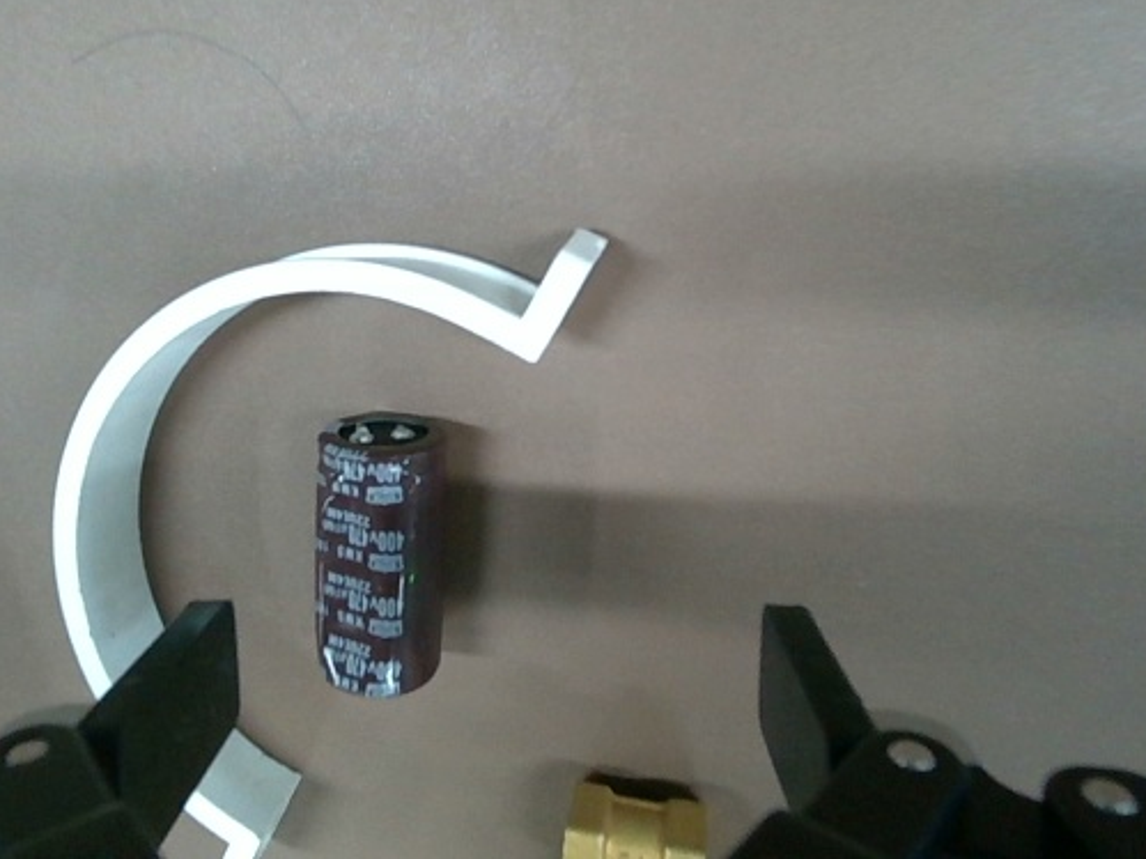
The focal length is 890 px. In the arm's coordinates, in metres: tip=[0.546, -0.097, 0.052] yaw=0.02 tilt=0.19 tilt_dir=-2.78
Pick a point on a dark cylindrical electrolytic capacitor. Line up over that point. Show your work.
Dark cylindrical electrolytic capacitor: pixel (380, 552)
Where the gripper would land: (553, 533)
Gap right in the picture ≈ -0.034 m
Gap up in the picture ≈ 0.005 m, after correcting for the viewing angle (in raw pixels, the point is below the landing spot)
Picture right, in the arm's axes = (cos(yaw), sin(yaw)) = (cos(0.02), sin(0.02)) = (1.000, 0.020)
Picture up, in the arm's axes = (-sin(yaw), cos(yaw)) = (-0.020, 1.000)
Move = gap right × picture right + gap up × picture up = -0.034 × (1.000, 0.020) + 0.005 × (-0.020, 1.000) = (-0.034, 0.004) m
Goal = tip + move = (0.546, -0.097) + (-0.034, 0.004) = (0.512, -0.093) m
Distance to move = √((-0.034)² + 0.004²) = 0.034 m
Already lined up (within 0.02 m)? 0.034 ≥ 0.02, so no
